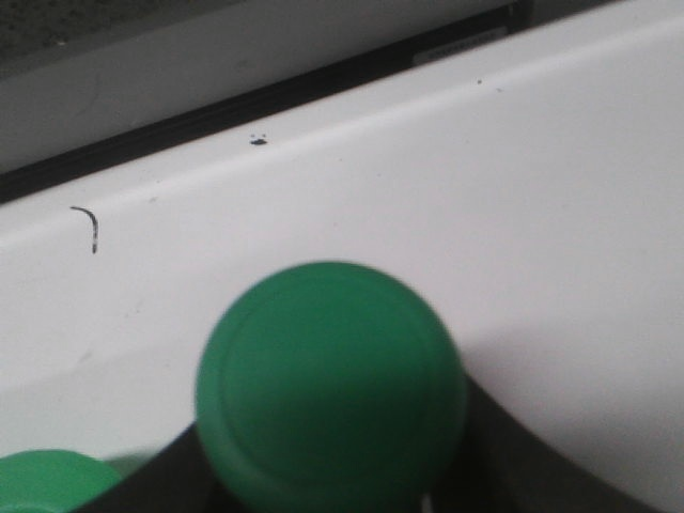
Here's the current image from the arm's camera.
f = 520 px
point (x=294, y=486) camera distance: 0.064 m.
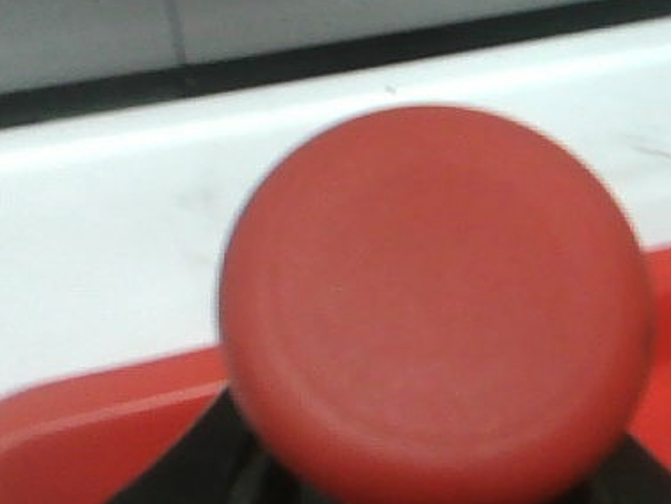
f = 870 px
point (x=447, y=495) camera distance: 0.071 m.
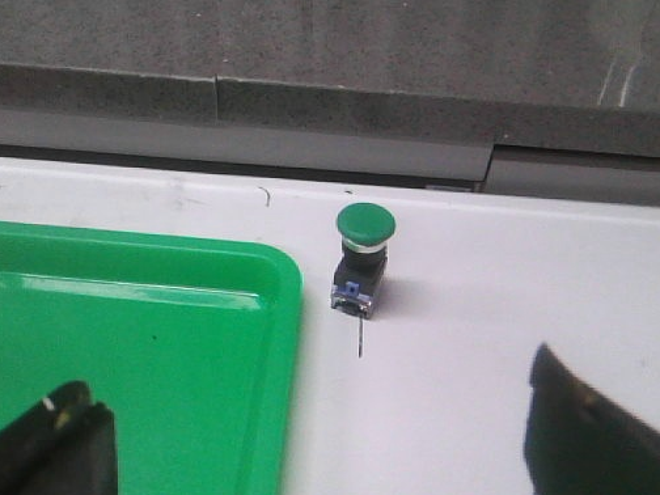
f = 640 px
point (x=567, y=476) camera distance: 0.102 m.
